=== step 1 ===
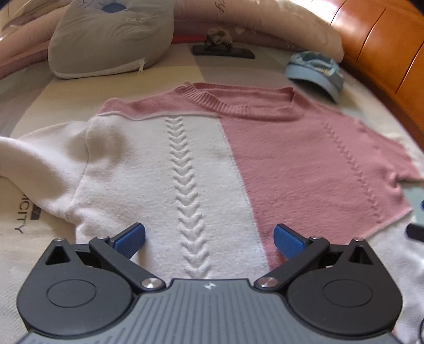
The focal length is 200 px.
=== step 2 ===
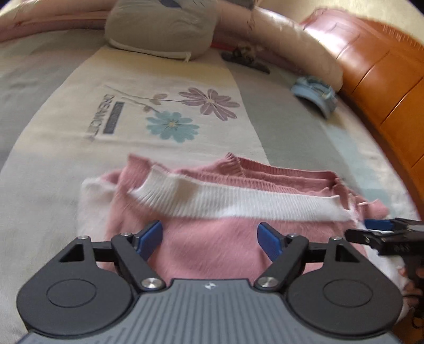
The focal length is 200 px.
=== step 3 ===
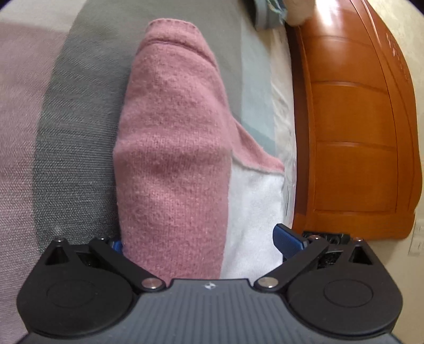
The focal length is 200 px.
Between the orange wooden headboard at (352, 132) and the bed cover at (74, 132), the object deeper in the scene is the orange wooden headboard.
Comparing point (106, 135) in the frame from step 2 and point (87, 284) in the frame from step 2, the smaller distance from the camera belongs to point (87, 284) in the frame from step 2.
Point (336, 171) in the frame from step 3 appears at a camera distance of 626 millimeters.
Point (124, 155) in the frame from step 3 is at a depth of 100 millimeters.
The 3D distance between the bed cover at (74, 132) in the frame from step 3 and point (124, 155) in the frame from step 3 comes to 45 millimeters.
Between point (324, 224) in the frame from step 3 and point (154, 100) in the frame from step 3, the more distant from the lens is point (324, 224) in the frame from step 3.
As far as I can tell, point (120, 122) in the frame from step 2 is 236 millimeters from the camera.
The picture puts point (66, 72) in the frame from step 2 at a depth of 268 millimeters.
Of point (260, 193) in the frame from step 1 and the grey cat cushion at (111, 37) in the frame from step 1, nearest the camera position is point (260, 193) in the frame from step 1.
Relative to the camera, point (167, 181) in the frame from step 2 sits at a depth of 174 millimeters.
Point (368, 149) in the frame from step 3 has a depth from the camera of 572 millimeters.
